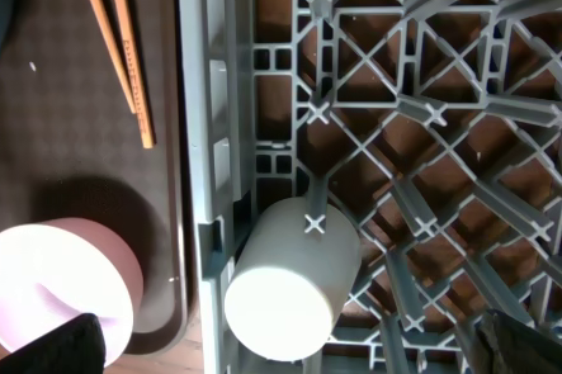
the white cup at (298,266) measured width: 61 millimetres
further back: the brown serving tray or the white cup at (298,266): The brown serving tray
